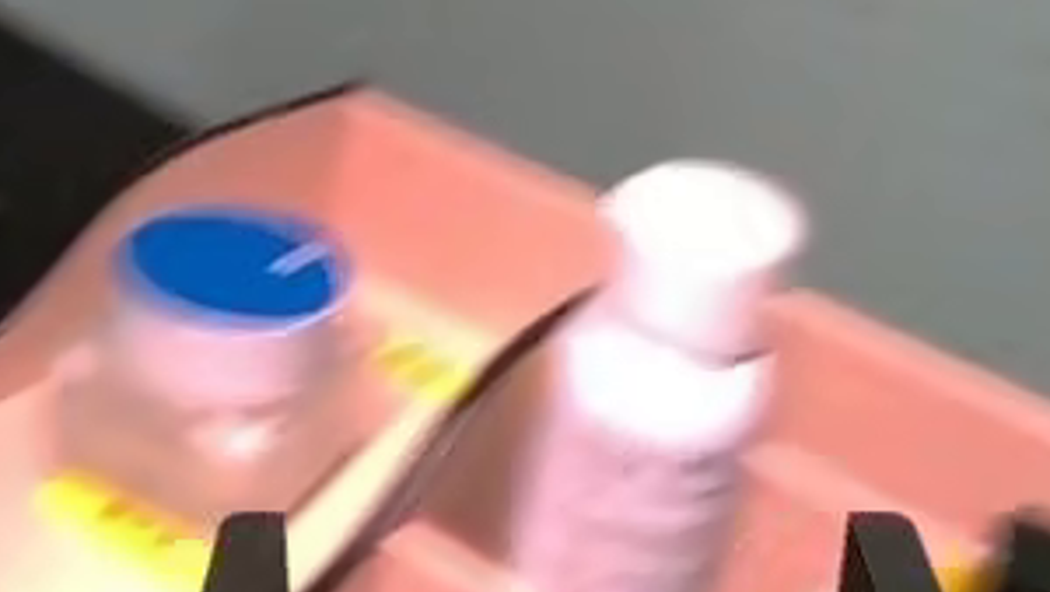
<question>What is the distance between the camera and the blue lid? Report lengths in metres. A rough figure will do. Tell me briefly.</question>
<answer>The distance between the lens and the blue lid is 0.32 m.</answer>
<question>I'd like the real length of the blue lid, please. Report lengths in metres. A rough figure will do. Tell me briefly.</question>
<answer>Measured end to end, the blue lid is approximately 0.05 m.</answer>
